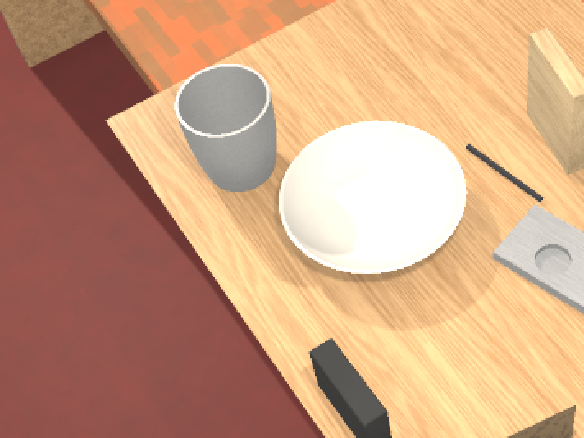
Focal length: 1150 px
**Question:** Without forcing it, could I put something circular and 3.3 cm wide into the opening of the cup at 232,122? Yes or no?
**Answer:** Yes

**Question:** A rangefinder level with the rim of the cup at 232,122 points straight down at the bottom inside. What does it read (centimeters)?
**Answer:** 8.0 cm

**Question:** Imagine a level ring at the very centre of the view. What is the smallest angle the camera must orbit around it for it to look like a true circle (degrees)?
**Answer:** 36°

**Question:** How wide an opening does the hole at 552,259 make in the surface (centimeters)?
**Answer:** 2.8 cm

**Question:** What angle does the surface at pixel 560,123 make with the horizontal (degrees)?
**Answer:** 90°

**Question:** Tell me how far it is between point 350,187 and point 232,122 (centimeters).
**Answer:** 11.7 cm

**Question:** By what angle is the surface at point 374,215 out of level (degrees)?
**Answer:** 0°

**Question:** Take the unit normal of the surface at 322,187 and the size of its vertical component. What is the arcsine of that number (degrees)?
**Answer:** 61°

